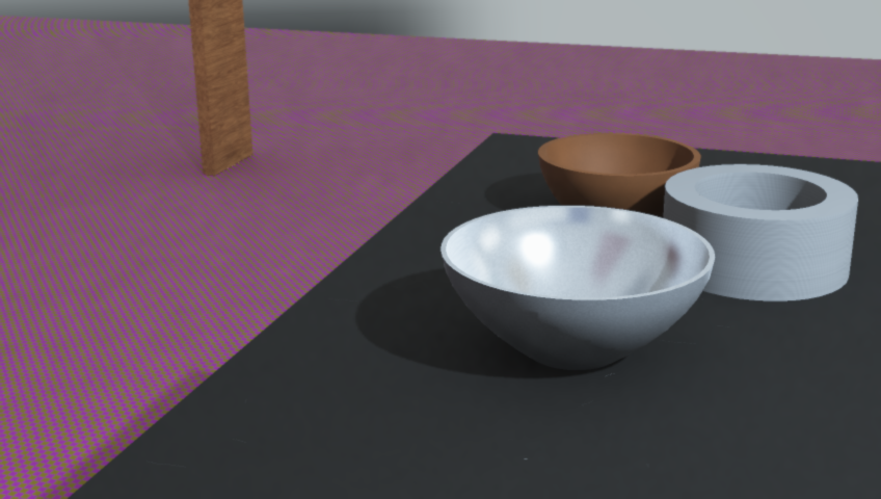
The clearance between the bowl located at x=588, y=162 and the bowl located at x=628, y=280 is 0.098 m.
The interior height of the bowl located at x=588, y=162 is 0.039 m.
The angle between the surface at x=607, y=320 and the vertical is 23°.
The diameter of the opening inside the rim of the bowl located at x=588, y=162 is 0.099 m.
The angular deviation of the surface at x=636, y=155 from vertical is 20°.
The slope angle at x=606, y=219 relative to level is 78°.
